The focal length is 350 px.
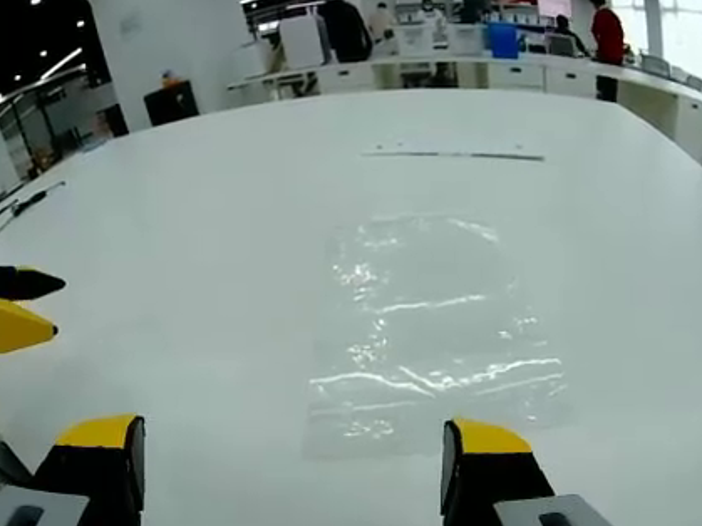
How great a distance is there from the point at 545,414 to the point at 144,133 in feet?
5.18

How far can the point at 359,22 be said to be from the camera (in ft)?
6.58

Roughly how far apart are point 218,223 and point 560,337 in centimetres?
39.5

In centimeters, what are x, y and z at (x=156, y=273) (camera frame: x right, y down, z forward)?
(-21.3, 1.3, 34.9)

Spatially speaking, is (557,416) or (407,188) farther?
(407,188)

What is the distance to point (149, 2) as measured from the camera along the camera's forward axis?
1.80 metres

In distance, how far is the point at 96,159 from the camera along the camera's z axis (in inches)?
40.98

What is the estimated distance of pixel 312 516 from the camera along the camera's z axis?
149 mm

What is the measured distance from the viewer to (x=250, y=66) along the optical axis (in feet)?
7.16

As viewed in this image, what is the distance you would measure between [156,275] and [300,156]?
0.34 metres

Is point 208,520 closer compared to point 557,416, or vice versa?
point 208,520

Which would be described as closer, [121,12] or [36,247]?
[36,247]

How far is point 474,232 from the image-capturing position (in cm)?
34.6

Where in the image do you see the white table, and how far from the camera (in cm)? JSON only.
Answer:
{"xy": [190, 258], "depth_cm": 36.8}

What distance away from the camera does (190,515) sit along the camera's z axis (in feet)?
0.48

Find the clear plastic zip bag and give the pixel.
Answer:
[433,325]

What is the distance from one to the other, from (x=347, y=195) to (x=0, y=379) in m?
0.47

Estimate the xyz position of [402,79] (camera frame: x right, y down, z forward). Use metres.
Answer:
(0.684, -2.139, 3.766)

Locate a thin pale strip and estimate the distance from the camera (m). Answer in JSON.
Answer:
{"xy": [453, 154], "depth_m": 0.520}

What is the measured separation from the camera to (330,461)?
6.93 inches
